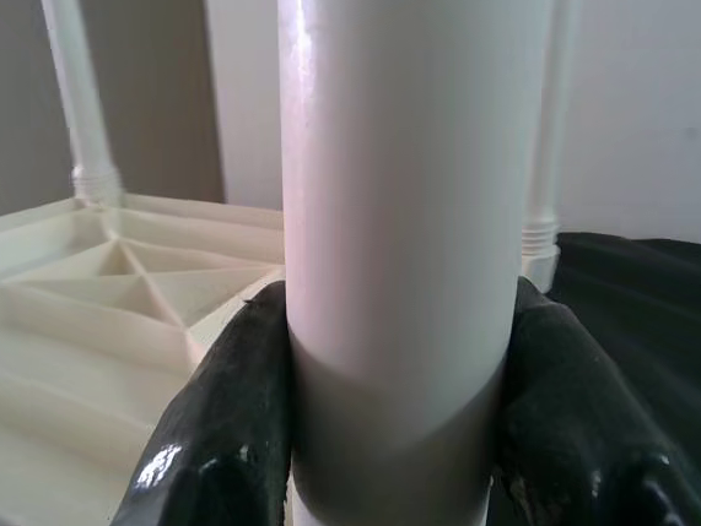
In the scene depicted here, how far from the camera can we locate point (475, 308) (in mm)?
64

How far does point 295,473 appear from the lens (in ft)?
0.263

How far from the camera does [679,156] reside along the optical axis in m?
0.453

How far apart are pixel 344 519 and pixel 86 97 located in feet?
1.602

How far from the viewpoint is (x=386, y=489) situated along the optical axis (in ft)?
0.230

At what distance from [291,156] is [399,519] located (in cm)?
5.4

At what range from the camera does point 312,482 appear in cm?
7.6

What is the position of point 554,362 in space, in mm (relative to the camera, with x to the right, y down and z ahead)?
(26, 13, 65)

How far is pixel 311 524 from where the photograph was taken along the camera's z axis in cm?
8.0

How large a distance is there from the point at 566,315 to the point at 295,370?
41 mm

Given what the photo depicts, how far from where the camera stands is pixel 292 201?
6.8cm

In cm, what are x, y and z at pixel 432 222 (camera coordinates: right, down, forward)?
(1.0, -0.5, 6.0)

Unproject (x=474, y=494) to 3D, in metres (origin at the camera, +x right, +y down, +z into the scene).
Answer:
(0.019, 0.035, 0.075)

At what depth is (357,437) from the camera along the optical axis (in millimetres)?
68

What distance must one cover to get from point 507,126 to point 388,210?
0.72 inches

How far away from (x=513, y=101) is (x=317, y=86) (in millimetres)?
24

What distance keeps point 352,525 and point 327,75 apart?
0.209 ft

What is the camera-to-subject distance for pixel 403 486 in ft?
0.229
